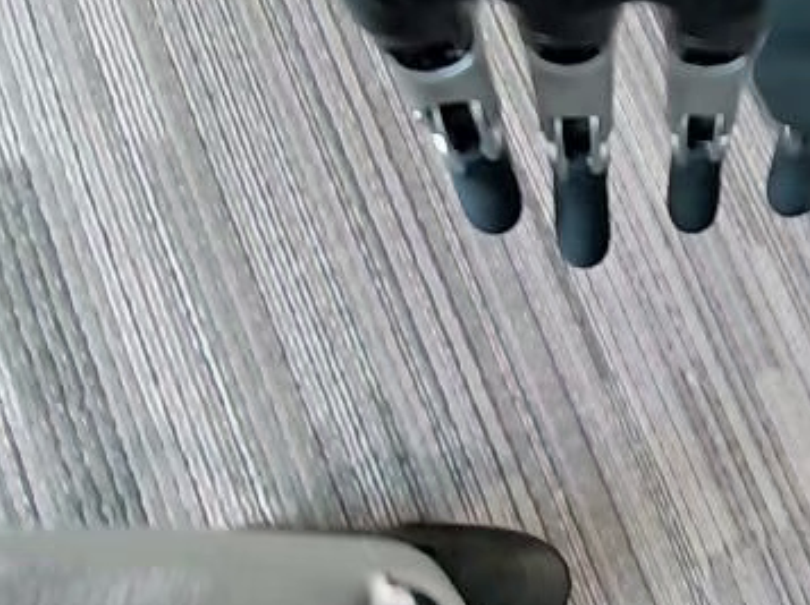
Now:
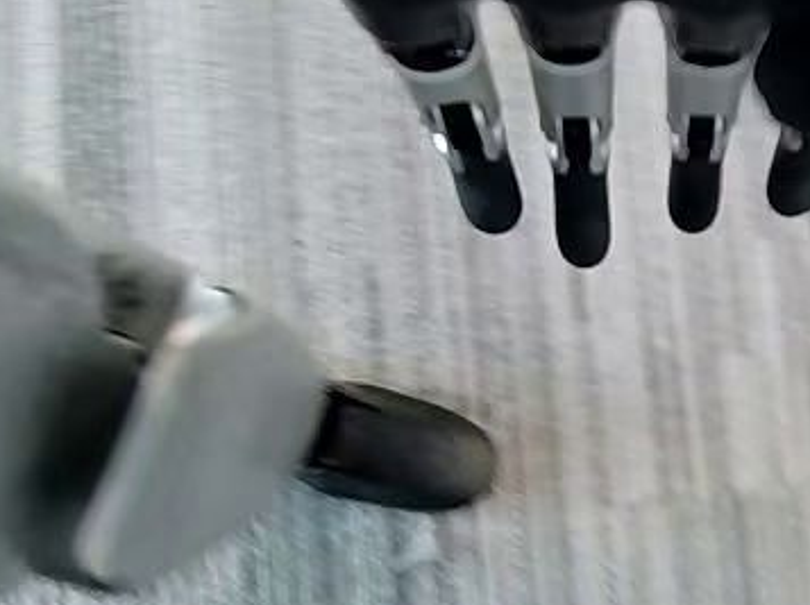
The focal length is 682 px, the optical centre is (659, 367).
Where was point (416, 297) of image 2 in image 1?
[432, 407]
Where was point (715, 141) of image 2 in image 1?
on the gripper
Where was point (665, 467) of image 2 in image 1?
[736, 508]
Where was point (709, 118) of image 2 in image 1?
on the gripper
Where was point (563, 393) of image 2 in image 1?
[611, 462]
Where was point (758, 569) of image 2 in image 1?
out of view
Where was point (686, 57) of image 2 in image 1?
on the gripper
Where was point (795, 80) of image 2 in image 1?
on the gripper
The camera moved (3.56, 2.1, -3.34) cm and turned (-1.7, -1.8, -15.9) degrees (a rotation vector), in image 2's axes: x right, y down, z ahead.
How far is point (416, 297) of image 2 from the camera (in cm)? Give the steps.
Match in image 1: (432, 407)
Lens distortion: small
With the camera's turn undone = (432, 407) rotated by (1.7, 1.8, 15.9) degrees = (456, 327)
Disparity in x = 456 - 416 = 40 px
Pixels from centre = 456 - 659 = -203 px
Depth = (focal length * move right - pixels from centre * move ahead) / disparity = (682 * 3.56 - (-203) * (-3.34)) / 40 = (2427.92 - 678.02) / 40 = 1749.9 / 40 = 43.7 cm
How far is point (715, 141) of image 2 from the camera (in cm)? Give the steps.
Match in image 1: it moves with the camera, so can't triangulate
Estimated depth ≈ 15.1 cm
